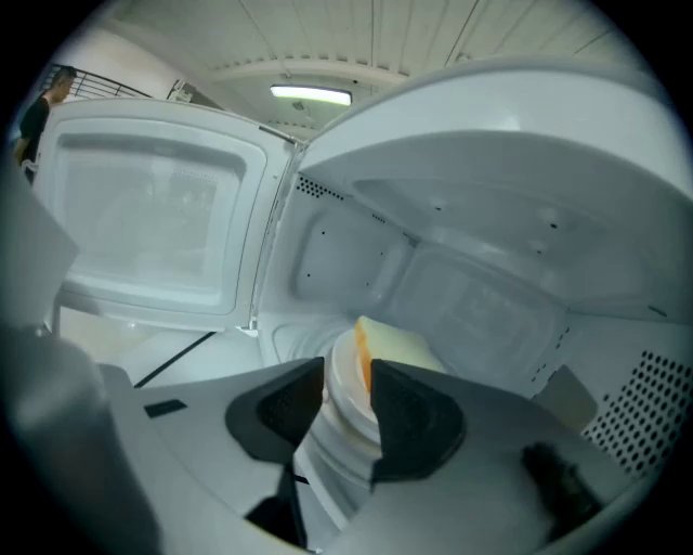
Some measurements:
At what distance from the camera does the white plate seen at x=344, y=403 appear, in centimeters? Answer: 12.1
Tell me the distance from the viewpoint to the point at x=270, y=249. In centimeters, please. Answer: 17.2
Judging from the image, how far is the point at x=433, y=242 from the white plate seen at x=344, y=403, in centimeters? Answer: 27.1
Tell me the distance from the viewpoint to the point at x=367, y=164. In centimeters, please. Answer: 7.8
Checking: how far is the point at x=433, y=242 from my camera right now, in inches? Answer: 10.4
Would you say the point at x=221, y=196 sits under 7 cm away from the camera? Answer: No
